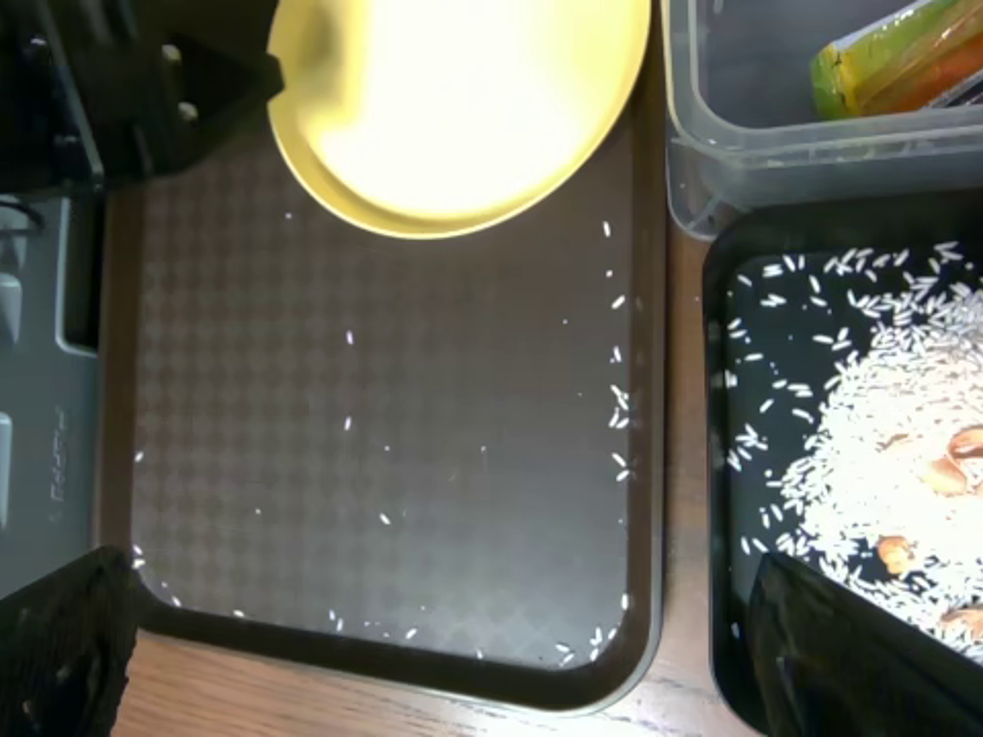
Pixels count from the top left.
Q1. Nearer to the end effector: the black tray near column 506, row 555 or the yellow plate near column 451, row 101?
A1. the black tray

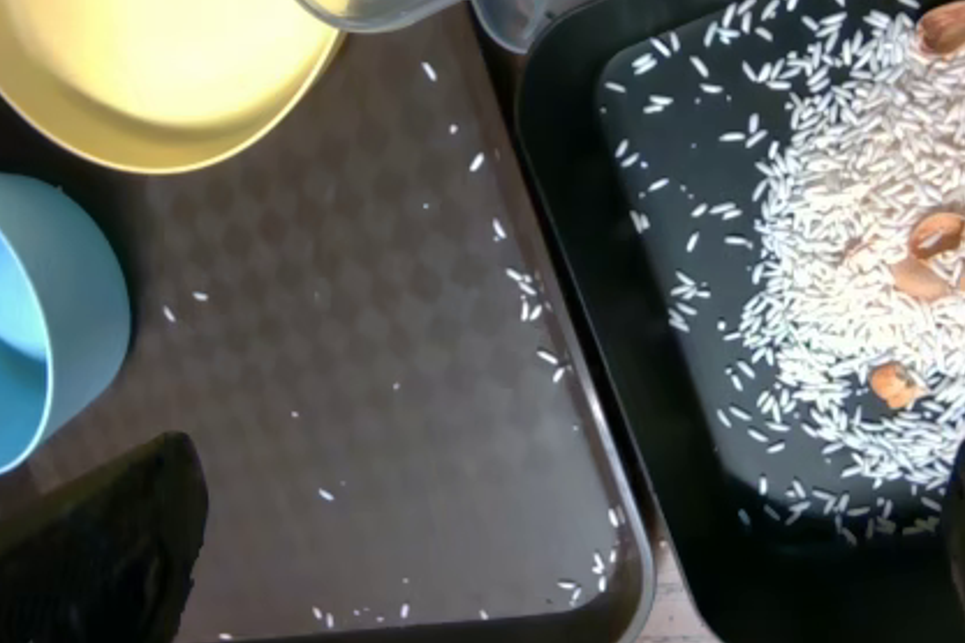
Q2. Nearer to the end effector: the yellow plate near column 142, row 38 or the black tray near column 790, row 588?
A2. the black tray

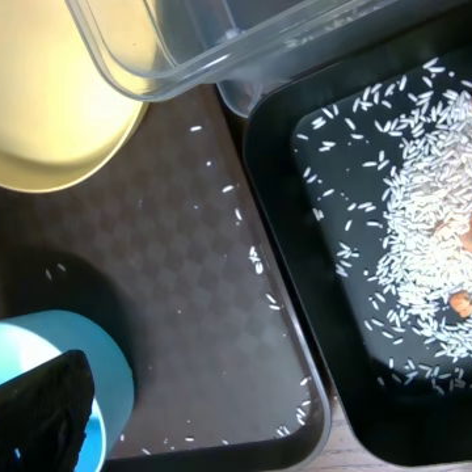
Q3. Nearer to the end effector: the black tray near column 421, row 430 or the yellow plate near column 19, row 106?
A3. the black tray

